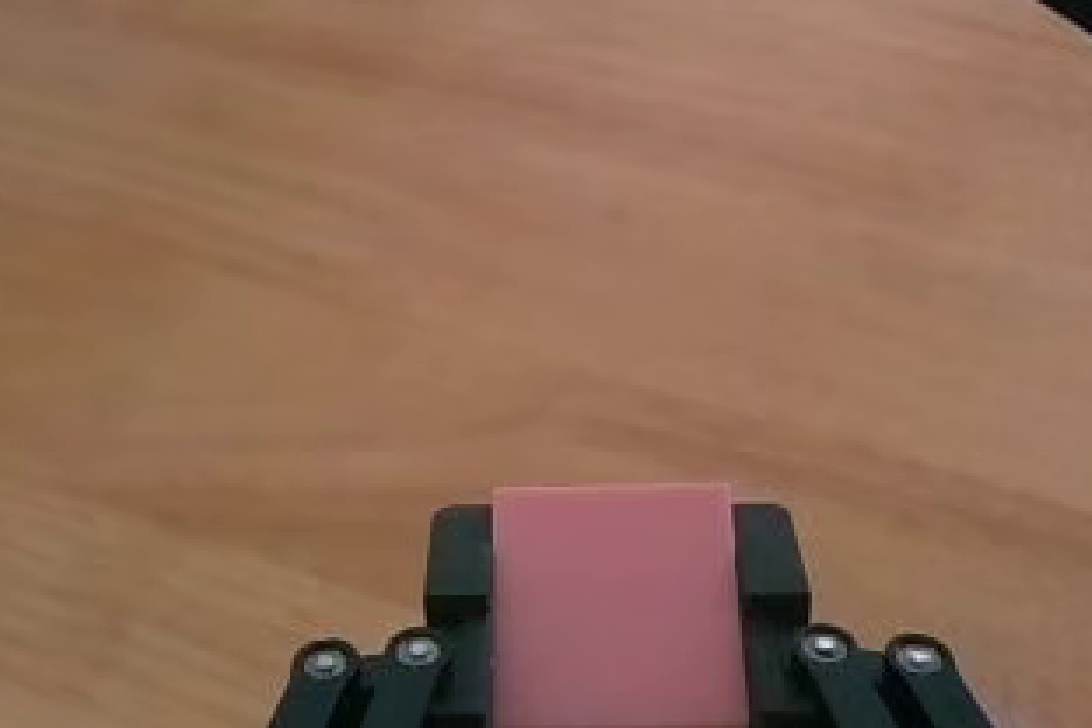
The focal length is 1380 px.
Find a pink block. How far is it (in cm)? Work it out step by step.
Position in the image: (617, 575)
Edge pixels: (495, 637), (740, 637)
Size in the image = 740 - 495 = 245 px
Real size ~ 2.8 cm
Depth = focal length * real size / size in the image = 1380 * 2.8 / 245 = 15.8 cm
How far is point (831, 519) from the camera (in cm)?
32.7
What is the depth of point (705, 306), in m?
0.37
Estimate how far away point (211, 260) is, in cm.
38.4
